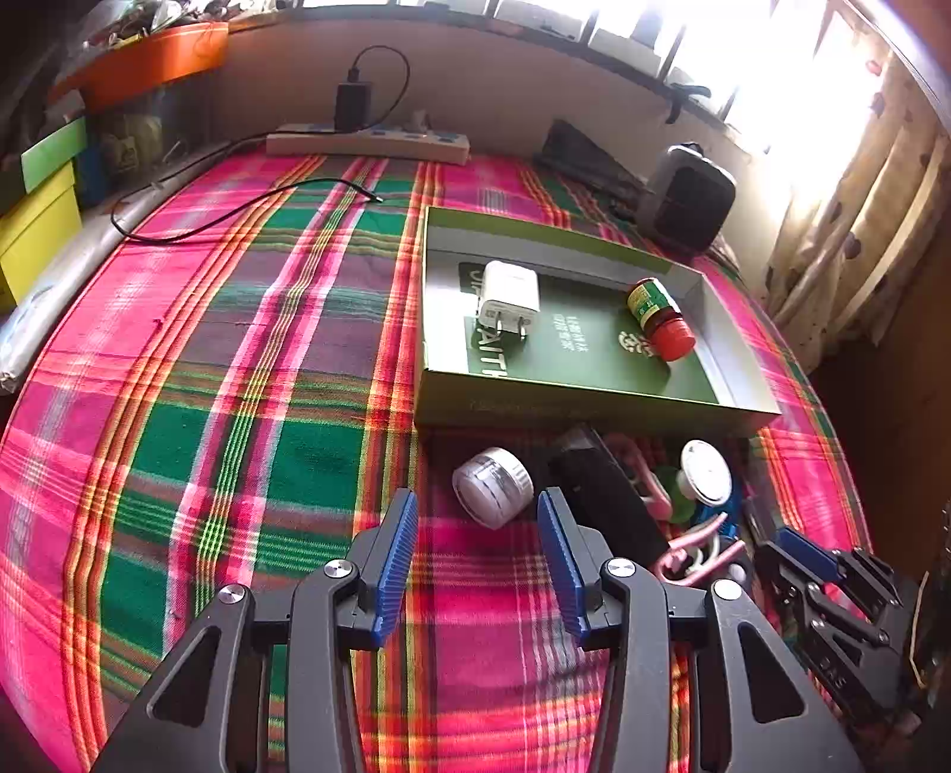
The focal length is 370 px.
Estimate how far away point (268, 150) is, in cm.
31.6
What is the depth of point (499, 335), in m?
0.20
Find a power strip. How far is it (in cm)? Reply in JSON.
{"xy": [369, 143], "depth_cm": 34.0}
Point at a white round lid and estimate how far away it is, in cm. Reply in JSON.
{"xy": [706, 473], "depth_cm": 14.4}
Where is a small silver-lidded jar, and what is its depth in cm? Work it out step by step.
Location: (492, 486)
Edges: (471, 458), (515, 516)
Size in the image = sqrt((515 - 471)**2 + (516 - 458)**2) = 73 px
Real size ~ 2.7 cm
Depth = focal length * real size / size in the image = 370 * 2.7 / 73 = 13.7 cm
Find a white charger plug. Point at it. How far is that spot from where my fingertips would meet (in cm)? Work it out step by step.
Where the fingertips would meet: at (474, 498), depth ~ 13.1 cm
White charger plug: at (509, 295), depth ~ 19.5 cm
Forward = object depth - fingertip depth = 19.5 - 13.1 = 6.4 cm
Right of the fingertips ~ 1.9 cm
Down from the fingertips ~ -9.4 cm
Total distance = sqrt(forward**2 + right**2 + down**2) = sqrt(6.4**2 + 1.9**2 + (-9.4)**2) = 11.5 cm
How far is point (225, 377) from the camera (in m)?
0.15
